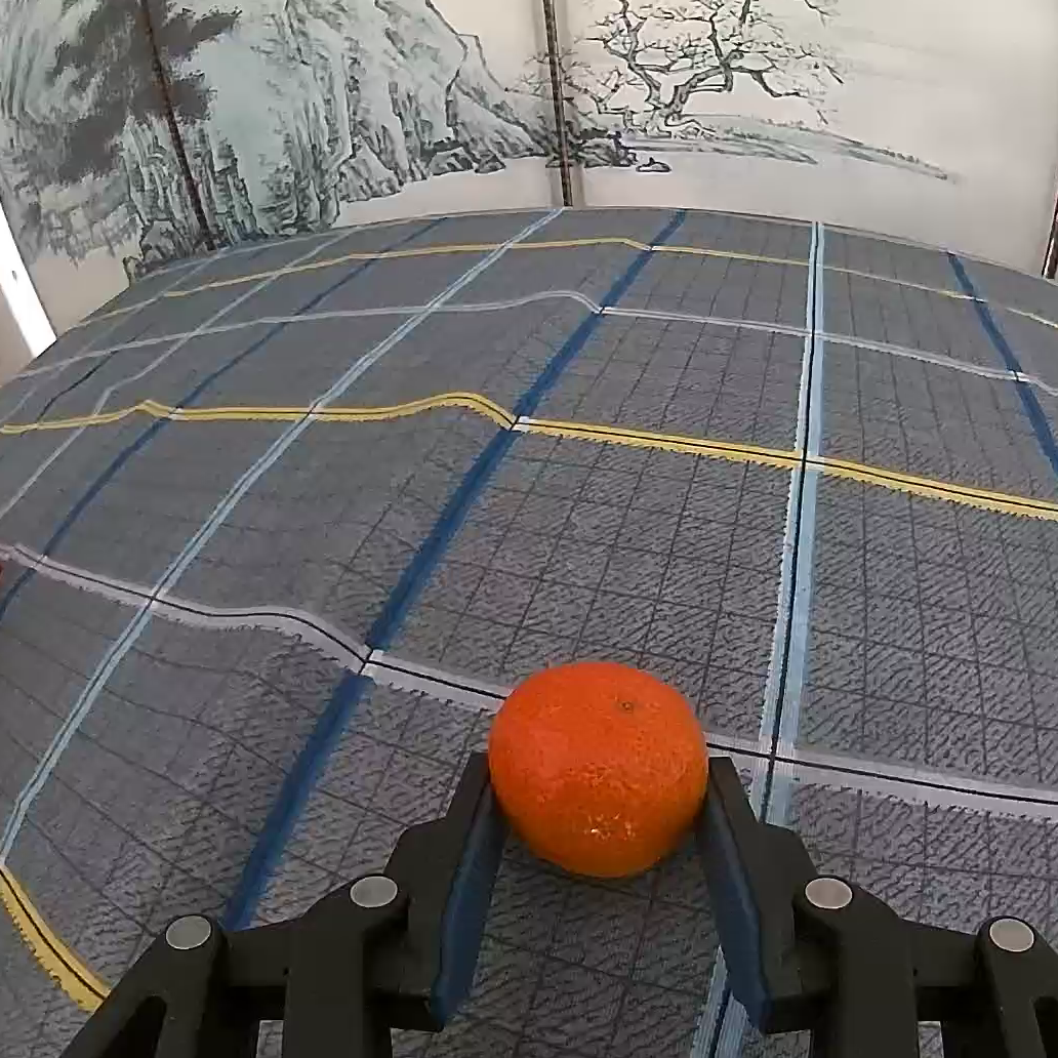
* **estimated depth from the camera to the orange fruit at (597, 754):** 9.9 centimeters
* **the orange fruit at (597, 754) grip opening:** 3.7 centimeters
